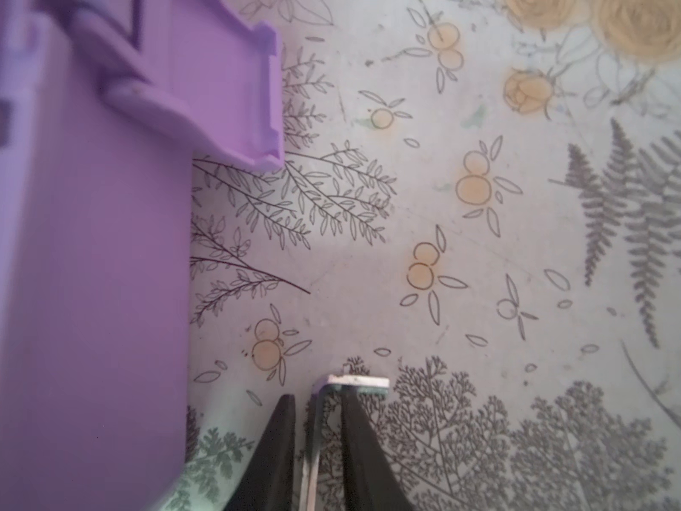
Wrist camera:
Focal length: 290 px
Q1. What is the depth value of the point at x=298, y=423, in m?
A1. 0.099 m from the camera.

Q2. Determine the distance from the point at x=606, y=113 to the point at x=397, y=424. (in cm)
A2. Just about 13.5 cm.

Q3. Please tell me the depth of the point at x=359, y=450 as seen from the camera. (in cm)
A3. It's 7.0 cm away.

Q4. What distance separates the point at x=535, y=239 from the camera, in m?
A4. That's 0.111 m.

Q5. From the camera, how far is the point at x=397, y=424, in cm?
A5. 10.0 cm.

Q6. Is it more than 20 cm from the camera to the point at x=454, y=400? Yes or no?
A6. No.

